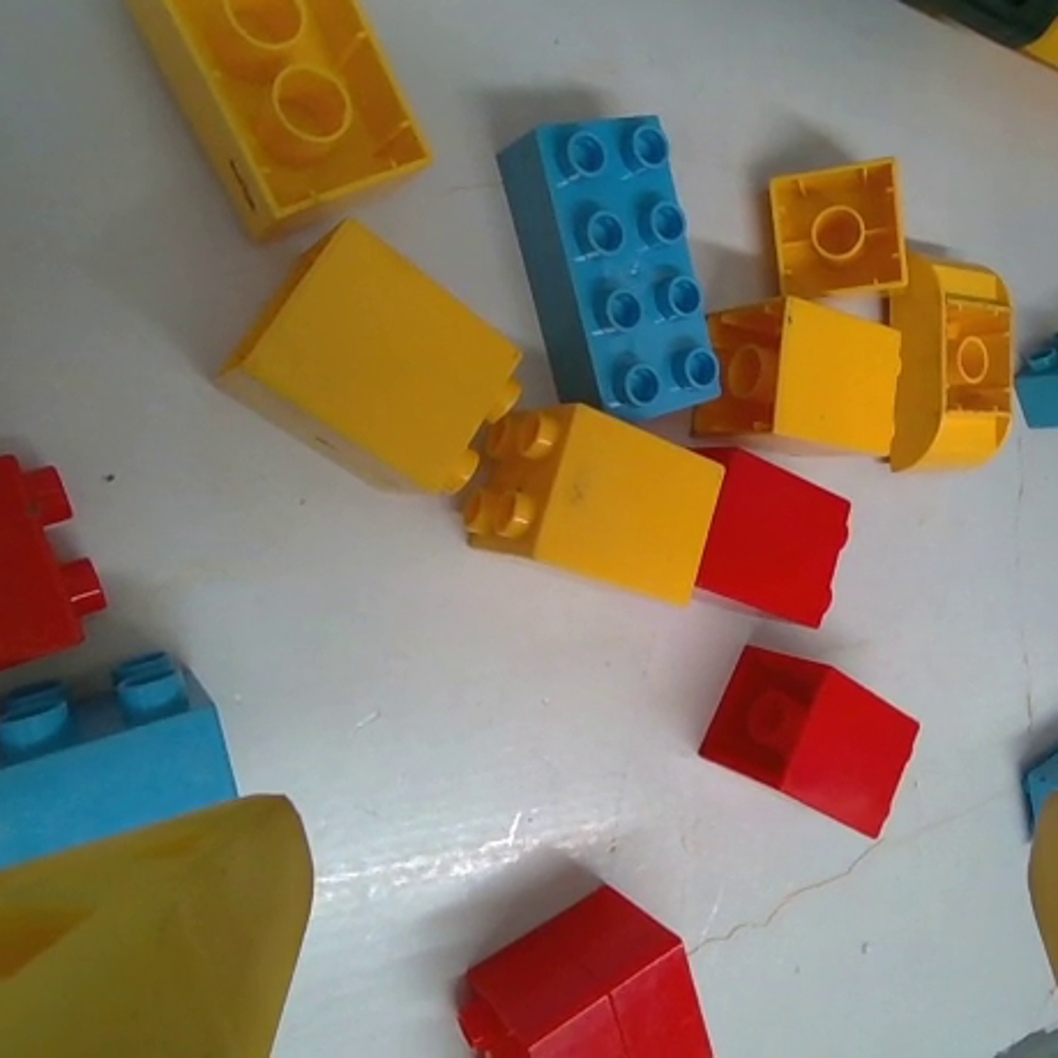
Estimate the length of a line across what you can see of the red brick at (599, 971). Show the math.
True size ≈ 4.9 cm
Edge pixels: (469, 971), (690, 971)
Apparent size = 690 − 469 = 221 px
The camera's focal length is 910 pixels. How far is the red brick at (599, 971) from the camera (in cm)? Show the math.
Depth = focal length × true size ÷ apparent size = 910 × 4.9 ÷ 221 = 20.2 cm
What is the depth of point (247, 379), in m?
0.148
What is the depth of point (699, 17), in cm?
22.6
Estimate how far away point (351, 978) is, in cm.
18.5
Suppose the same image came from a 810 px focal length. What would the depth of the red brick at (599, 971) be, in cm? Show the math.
Depth = focal length × true size ÷ apparent size = 810 × 4.9 ÷ 221 = 18.0 cm
